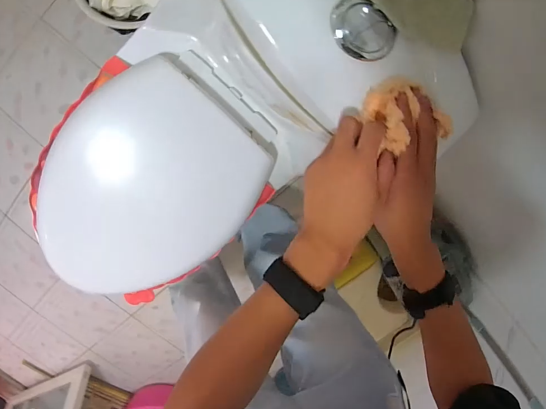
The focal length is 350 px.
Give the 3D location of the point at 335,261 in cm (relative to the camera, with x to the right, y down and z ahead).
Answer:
(5.7, 4.9, 30.3)

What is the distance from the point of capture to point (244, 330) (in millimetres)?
281

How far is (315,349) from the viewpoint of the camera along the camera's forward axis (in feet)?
1.964

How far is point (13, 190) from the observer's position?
888 mm

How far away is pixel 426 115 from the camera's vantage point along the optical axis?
0.331 m

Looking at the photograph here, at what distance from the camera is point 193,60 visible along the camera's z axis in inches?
20.26

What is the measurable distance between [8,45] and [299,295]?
1.056 m

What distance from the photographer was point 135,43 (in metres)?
0.480

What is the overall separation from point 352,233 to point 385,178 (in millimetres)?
71

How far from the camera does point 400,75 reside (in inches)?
12.58

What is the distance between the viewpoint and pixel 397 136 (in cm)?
31.1

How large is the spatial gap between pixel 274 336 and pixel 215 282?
0.584 meters

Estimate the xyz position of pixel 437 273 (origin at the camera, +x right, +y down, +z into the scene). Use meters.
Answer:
(0.181, 0.067, 0.338)

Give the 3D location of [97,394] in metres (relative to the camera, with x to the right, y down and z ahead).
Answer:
(-0.812, 0.901, 1.297)

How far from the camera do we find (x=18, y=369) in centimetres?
123.2

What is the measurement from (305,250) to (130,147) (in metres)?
0.349
